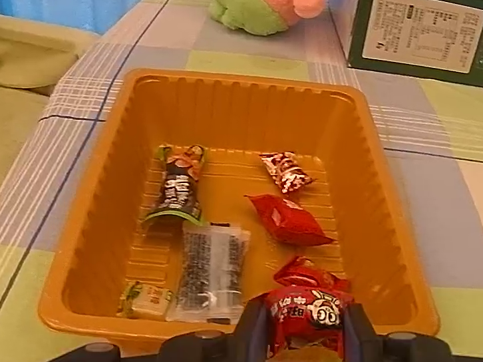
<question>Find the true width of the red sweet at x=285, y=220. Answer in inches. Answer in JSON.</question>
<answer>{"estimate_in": 1.2}</answer>
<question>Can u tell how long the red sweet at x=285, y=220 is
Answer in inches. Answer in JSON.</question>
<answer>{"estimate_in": 2.3}</answer>
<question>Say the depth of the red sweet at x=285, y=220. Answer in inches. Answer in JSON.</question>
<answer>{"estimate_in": 14.0}</answer>
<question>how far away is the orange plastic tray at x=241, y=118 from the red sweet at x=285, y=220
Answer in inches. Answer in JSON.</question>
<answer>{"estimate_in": 5.3}</answer>
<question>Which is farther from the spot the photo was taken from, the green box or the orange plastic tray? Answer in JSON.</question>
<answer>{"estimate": "green box"}</answer>
